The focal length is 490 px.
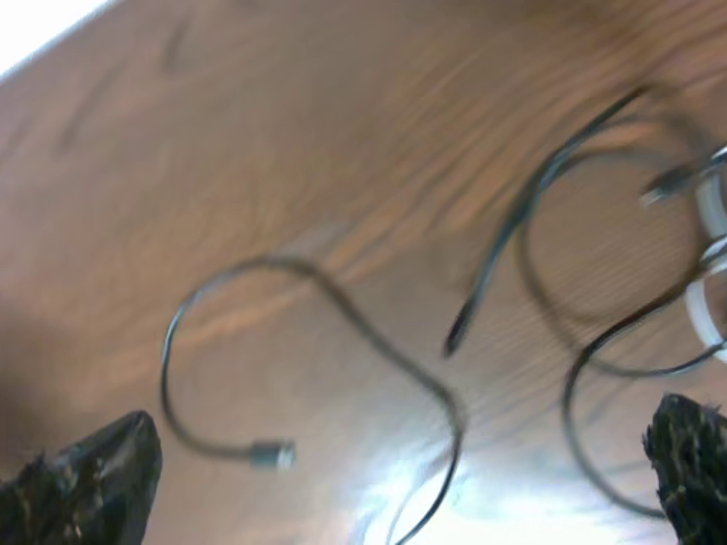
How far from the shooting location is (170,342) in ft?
1.51

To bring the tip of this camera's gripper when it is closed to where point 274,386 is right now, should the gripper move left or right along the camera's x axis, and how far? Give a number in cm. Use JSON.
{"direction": "left", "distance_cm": 8.1}

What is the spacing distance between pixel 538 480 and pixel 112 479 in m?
0.36

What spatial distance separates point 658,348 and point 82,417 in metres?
0.51

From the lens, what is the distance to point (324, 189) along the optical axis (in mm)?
421

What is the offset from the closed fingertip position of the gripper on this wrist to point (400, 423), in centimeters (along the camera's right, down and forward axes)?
(2.6, 8.8, 30.5)

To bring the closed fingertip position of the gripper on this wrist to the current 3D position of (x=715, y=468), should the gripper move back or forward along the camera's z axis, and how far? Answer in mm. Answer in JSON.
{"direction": "back", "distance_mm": 23}

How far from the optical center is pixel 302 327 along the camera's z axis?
16.73 inches

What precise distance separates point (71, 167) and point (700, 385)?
1.904 ft

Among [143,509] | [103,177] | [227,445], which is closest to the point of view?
[143,509]

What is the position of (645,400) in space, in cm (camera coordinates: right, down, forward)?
(20.8, 9.4, 34.9)

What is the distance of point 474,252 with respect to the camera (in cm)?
38.5

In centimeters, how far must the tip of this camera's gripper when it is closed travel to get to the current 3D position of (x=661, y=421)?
5.1

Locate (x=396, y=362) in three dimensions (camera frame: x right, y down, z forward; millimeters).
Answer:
(27, 74, 402)

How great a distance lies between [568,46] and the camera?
367 mm

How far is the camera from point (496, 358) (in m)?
0.38

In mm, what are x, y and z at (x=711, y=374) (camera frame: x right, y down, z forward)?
(250, 74, 337)

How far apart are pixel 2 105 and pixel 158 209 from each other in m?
0.22

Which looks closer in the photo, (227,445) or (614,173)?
(614,173)

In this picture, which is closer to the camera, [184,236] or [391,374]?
[391,374]

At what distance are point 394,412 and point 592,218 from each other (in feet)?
0.71

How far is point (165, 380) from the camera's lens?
462 mm

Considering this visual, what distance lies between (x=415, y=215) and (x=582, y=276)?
0.14 meters

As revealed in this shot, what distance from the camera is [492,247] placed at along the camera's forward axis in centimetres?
38.1

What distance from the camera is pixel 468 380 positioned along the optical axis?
1.264ft

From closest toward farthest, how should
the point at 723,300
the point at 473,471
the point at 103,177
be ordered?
the point at 723,300
the point at 473,471
the point at 103,177

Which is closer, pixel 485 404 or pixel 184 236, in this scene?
pixel 485 404
